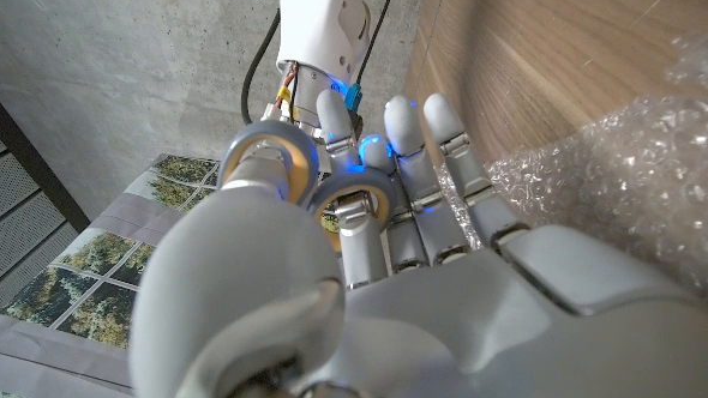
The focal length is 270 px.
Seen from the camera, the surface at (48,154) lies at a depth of 120.2 centimetres.
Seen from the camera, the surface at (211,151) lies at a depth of 112.6 centimetres.
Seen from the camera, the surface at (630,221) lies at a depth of 12.9 centimetres.
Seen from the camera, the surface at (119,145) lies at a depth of 114.4 centimetres.
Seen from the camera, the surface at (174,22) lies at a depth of 82.9 centimetres.
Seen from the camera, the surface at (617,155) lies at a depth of 14.0 centimetres.
